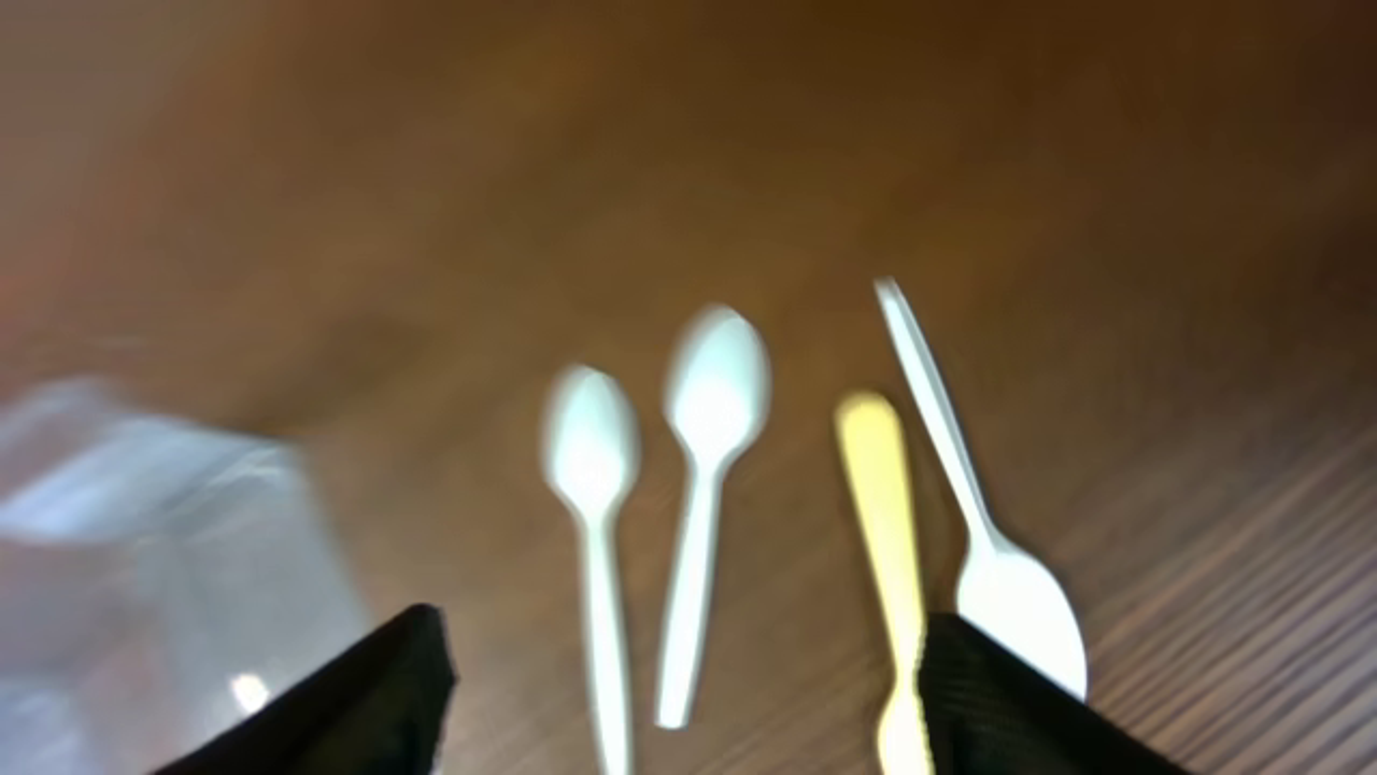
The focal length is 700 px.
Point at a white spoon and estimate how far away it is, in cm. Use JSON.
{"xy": [719, 377], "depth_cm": 27.9}
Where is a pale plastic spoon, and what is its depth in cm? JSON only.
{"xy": [1012, 599], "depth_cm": 24.1}
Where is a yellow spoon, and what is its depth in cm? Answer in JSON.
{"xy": [868, 420], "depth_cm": 26.2}
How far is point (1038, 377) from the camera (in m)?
0.253
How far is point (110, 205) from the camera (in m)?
0.374
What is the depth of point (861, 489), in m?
0.260
